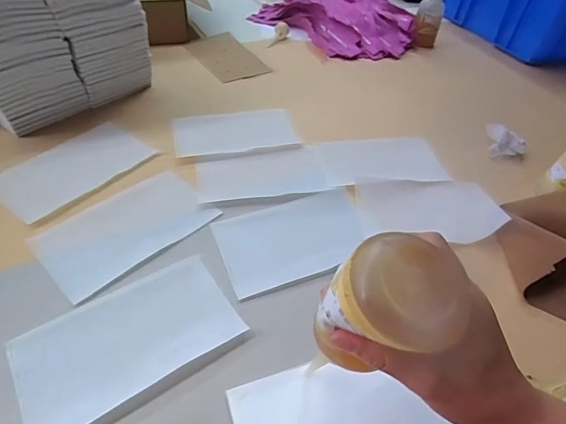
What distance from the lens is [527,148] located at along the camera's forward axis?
1.932 feet

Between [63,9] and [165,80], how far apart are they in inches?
7.91

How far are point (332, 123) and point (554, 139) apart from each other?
0.34m

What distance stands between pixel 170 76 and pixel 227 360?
52.2 cm

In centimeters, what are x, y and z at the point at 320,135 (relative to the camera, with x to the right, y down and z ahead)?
(6.4, -12.8, 64.8)

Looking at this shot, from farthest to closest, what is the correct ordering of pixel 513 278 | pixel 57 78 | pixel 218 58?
pixel 218 58
pixel 57 78
pixel 513 278

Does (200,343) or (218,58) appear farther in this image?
(218,58)

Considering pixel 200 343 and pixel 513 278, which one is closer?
pixel 200 343

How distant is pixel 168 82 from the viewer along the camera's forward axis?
0.68m

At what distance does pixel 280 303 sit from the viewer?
0.39m

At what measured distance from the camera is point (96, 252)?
1.368ft

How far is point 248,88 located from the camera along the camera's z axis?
2.276ft

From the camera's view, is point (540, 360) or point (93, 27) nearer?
point (540, 360)

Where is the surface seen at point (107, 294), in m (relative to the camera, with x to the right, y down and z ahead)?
(-0.170, 0.080, 0.389)

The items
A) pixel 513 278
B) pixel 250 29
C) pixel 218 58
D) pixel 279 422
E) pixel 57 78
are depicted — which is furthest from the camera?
pixel 250 29

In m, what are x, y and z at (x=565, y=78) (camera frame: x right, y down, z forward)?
(0.789, -0.372, 1.046)

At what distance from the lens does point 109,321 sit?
1.215ft

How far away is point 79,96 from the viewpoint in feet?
1.90

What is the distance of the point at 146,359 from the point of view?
1.147 ft

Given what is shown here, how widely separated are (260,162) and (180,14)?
40.7 centimetres

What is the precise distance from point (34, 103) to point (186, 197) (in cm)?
25.8

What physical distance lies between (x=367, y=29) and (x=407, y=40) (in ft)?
0.30

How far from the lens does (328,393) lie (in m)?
0.33
